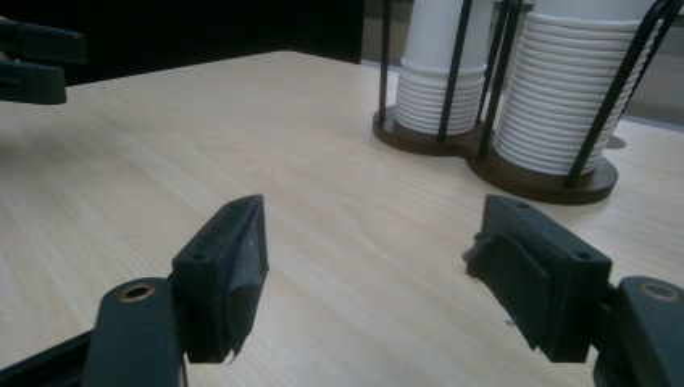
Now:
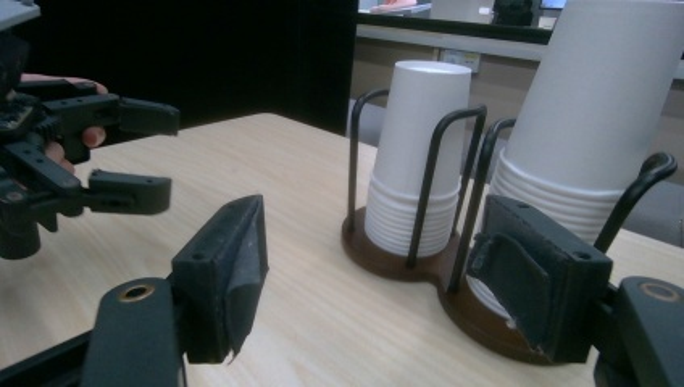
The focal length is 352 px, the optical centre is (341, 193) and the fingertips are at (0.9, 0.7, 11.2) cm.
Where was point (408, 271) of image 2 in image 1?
[439, 143]
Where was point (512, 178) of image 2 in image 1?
[541, 26]
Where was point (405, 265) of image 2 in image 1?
[436, 140]
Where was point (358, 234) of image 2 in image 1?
[389, 122]
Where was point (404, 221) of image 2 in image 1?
[434, 97]
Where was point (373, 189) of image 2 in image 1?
[404, 72]
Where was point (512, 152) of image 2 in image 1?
[540, 6]
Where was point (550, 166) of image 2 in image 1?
[577, 3]
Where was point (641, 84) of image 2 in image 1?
out of view
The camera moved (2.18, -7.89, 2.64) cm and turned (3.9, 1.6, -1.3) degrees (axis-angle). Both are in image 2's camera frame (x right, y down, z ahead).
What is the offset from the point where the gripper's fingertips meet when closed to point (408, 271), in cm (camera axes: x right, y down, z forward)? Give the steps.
Match in image 1: (439, 143)
Lens distortion: small
With the camera's turn undone = (439, 143) rotated by (-3.9, -1.6, 1.3) degrees = (429, 170)
Parallax in y = 170 − 271 = -101 px
Pixels from centre = 170 − 193 = -23 px
Depth = (focal length × move down − pixels from centre × move ahead) ÷ parallax = (352 × (-7.89) − (-23) × 2.64) ÷ (-101) = (-2777.28 − (-60.72)) ÷ (-101) = -2716.56 ÷ (-101) = 26.9 cm
Right of the camera = (x − centre x) × depth ÷ focal length = (408 − 341) × 26.9 ÷ 352 = 5.1 cm
Down from the camera = (y − centre y) × depth ÷ focal length = (271 − 193) × 26.9 ÷ 352 = 6.0 cm
From the fingertips = (right, down, depth) − fingertips = (5.1, 6.0, 26.9) − (0.9, 0.7, 11.2) = (4.2, 5.3, 15.7) cm
Between the fingers? no
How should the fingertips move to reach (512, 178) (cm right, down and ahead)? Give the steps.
Match in image 1: (541, 26)
Lens distortion: small
With the camera's turn undone = (541, 26) rotated by (-3.9, -1.6, 1.3) degrees = (526, 61)
Parallax in y = 61 − 178 = -117 px
Pixels from centre = 61 − 193 = -132 px
Depth = (focal length × move down − pixels from centre × move ahead) ÷ parallax = (352 × (-7.89) − (-132) × 2.64) ÷ (-117) = (-2777.28 − (-348.48)) ÷ (-117) = -2428.8 ÷ (-117) = 20.8 cm
Right of the camera = (x − centre x) × depth ÷ focal length = (512 − 341) × 20.8 ÷ 352 = 10.1 cm
Down from the camera = (y − centre y) × depth ÷ focal length = (178 − 193) × 20.8 ÷ 352 = -0.9 cm
From the fingertips = (right, down, depth) − fingertips = (10.1, -0.9, 20.8) − (0.9, 0.7, 11.2) = (9.2, -1.6, 9.6) cm
Between the fingers? no
